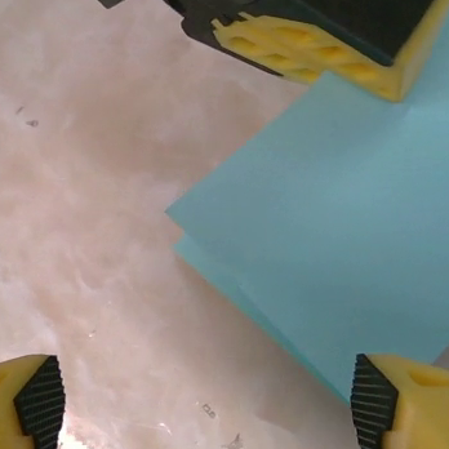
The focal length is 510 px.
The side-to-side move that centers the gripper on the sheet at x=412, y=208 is 7 cm right.
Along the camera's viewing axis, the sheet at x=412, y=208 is 18 cm out.
